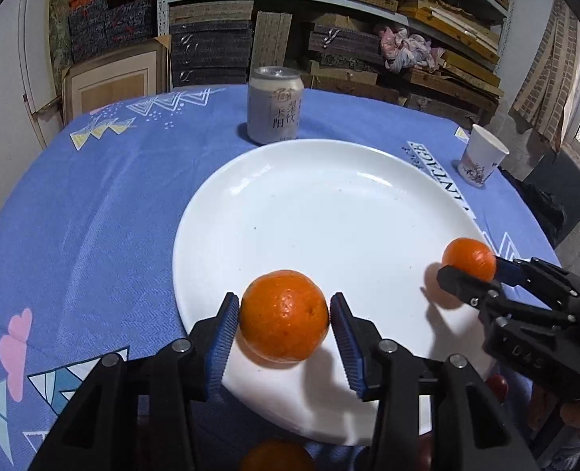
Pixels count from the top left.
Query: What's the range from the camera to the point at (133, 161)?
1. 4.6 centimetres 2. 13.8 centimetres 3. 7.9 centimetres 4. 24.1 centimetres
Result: 4. 24.1 centimetres
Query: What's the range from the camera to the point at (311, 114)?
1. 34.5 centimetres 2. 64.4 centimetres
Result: 1. 34.5 centimetres
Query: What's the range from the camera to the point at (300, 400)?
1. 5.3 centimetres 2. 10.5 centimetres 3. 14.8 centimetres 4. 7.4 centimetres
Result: 2. 10.5 centimetres
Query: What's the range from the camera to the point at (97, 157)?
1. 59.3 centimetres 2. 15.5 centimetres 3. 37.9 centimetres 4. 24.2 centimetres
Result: 4. 24.2 centimetres
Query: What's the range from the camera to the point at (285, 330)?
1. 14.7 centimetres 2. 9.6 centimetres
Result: 2. 9.6 centimetres
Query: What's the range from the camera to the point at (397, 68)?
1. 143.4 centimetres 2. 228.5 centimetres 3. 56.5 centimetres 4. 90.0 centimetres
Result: 4. 90.0 centimetres
